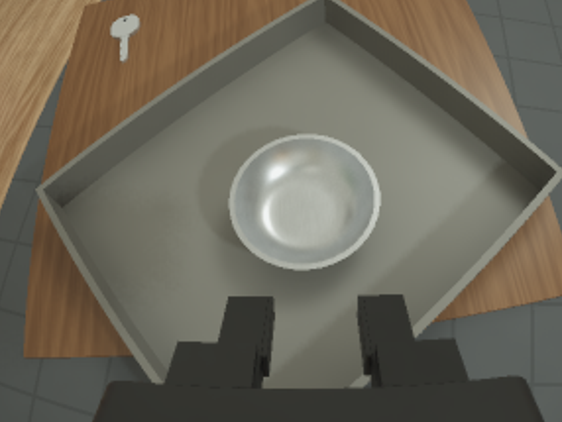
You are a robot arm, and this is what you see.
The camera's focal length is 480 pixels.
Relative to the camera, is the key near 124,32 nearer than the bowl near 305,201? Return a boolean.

False

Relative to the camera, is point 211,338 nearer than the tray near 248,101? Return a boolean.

True

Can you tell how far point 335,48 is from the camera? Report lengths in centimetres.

33.3 cm.

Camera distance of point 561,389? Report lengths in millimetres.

221 mm.

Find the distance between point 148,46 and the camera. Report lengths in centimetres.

36.0 cm.

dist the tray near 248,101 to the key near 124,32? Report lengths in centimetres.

14.0 cm.

